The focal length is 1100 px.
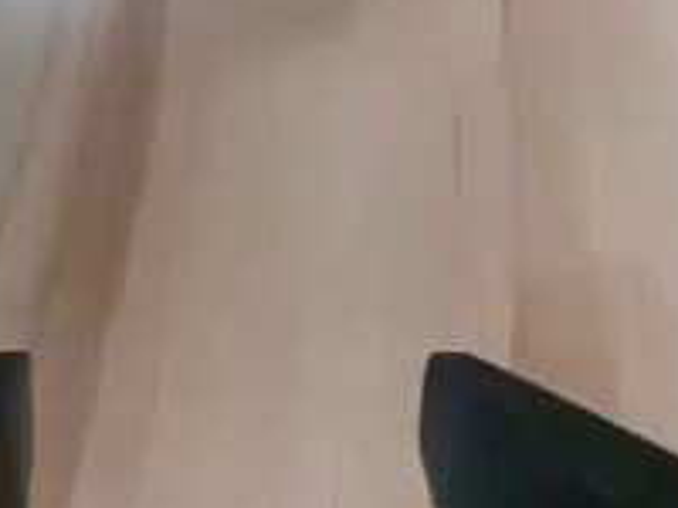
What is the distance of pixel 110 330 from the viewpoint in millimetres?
306

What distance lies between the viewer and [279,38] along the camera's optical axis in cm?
36.4

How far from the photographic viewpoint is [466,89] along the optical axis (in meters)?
0.33

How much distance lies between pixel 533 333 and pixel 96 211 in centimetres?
14.1

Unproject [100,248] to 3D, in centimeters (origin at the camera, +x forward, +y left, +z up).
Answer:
(32.6, 7.3, 0.2)

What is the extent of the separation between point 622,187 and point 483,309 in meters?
0.05

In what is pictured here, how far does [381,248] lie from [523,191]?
0.129 ft

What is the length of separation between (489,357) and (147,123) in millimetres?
146

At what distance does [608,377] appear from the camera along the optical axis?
0.854ft

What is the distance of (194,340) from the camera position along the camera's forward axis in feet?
0.97

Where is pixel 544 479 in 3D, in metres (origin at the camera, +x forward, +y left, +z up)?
(0.086, -0.015, -0.017)

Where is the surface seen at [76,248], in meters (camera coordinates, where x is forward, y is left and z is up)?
(0.329, 0.081, 0.002)

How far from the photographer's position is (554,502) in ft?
0.28

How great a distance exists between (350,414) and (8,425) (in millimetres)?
186

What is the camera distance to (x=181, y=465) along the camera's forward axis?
0.27m

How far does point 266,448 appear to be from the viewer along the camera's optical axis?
270 mm

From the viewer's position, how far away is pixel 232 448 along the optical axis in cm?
27.3
